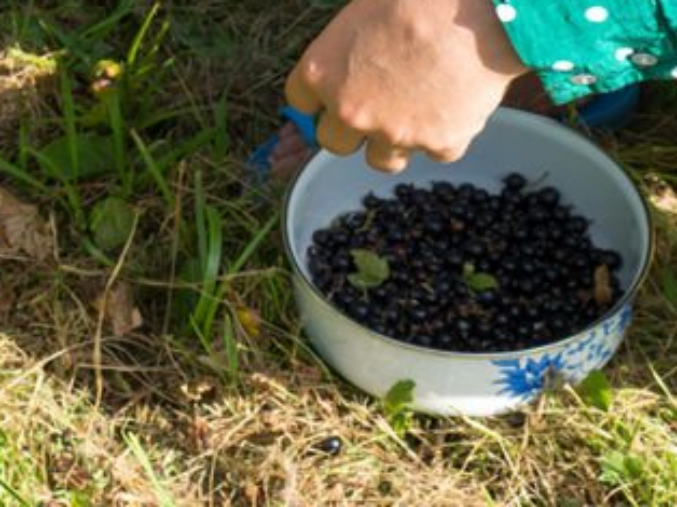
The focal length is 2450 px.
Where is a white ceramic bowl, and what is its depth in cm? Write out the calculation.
Pixel: (477, 169)
Edges: (300, 316), (645, 212)
Size in pixels = √((645 - 300)² + (316 - 212)²) = 360 px
Actual size ≈ 21.6 cm
Distance = focal length × actual size / size in pixels = 2450 × 21.6 / 360 = 147.0 cm
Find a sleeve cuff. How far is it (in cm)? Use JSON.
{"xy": [574, 3], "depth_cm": 121.0}
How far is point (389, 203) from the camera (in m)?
1.52
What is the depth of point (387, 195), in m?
1.55
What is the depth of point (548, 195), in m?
1.53
